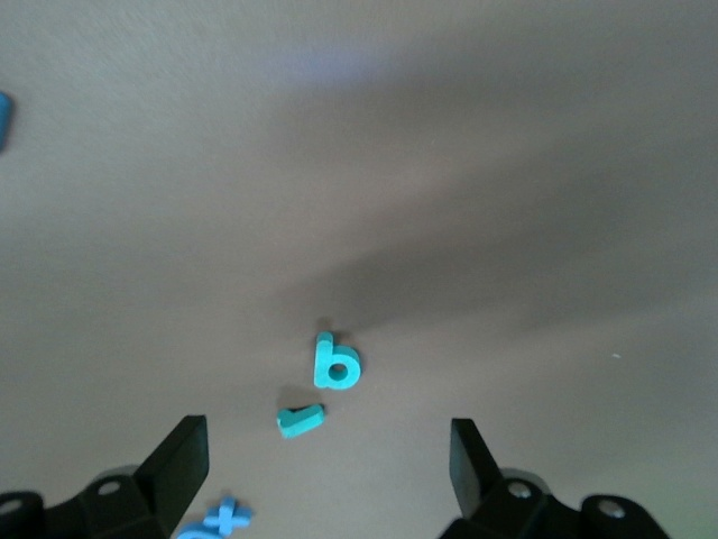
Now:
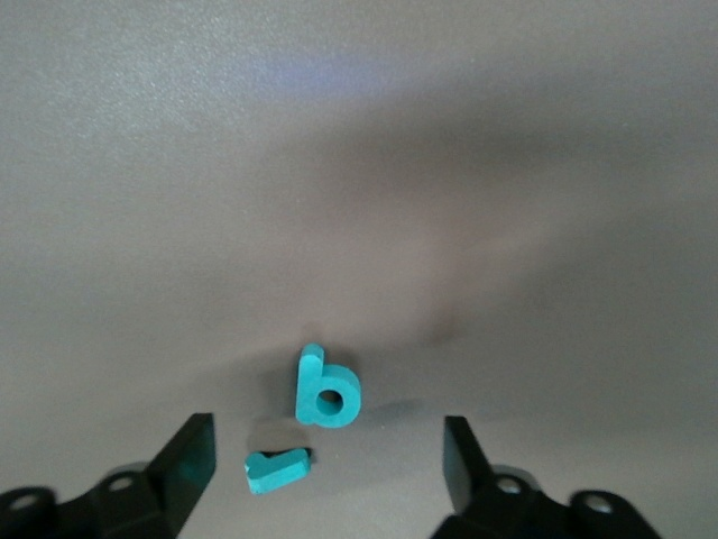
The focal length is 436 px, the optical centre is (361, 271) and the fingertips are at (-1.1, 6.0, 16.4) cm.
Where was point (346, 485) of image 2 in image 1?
[350, 429]
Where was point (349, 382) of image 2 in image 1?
[352, 357]
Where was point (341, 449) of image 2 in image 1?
[346, 404]
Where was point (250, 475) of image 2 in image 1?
[281, 425]
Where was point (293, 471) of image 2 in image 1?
[312, 420]
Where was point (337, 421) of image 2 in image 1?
[343, 384]
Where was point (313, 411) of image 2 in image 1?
[326, 379]
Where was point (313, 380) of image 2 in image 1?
[326, 357]
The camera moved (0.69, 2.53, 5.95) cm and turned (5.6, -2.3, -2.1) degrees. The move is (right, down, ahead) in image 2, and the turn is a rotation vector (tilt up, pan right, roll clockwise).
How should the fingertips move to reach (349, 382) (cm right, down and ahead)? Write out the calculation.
In image 1: (352, 357)
Lens distortion: small
Without the rotation = (352, 357) rotated by (-5.6, 2.3, 2.1) degrees = (365, 402)
Disparity in y = 402 - 382 = 20 px
Pixels from centre = 402 - 271 = 131 px
Depth = (focal length * move down - pixels from centre * move ahead) / disparity = (436 * 2.53 - 131 * 5.95) / 20 = (1103.08 - 779.45) / 20 = 323.63 / 20 = 16.2 cm
Right of the camera = (x - centre x) * depth / focal length = (349 - 361) * 16.2 / 436 = -0.4 cm
Down from the camera = (y - centre y) * depth / focal length = (382 - 271) * 16.2 / 436 = 4.1 cm
Offset = (right, down, depth) - fingertips = (-0.4, 4.1, 16.2) - (-1.1, 6.0, 16.4) = (0.7, -1.9, -0.2) cm
Is that point where the fingertips would close? no
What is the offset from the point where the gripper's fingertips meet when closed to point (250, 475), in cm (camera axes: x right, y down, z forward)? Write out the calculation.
In image 1: (281, 425)
Lens distortion: small
Without the rotation = (281, 425) rotated by (-5.6, 2.3, 2.1) degrees = (290, 471)
Disparity in x = 290 - 250 = 40 px
Pixels from centre = 290 - 361 = -71 px
Depth = (focal length * move right - pixels from centre * move ahead) / disparity = (436 * 0.69 - (-71) * 5.95) / 40 = (300.84 - (-422.45)) / 40 = 723.29 / 40 = 18.1 cm
Right of the camera: about -4.7 cm
Down from the camera: about 8.6 cm
Offset = (right, down, depth) - fingertips = (-4.7, 8.6, 18.1) - (-1.1, 6.0, 16.4) = (-3.6, 2.6, 1.7) cm
Is that point where the fingertips would close? no
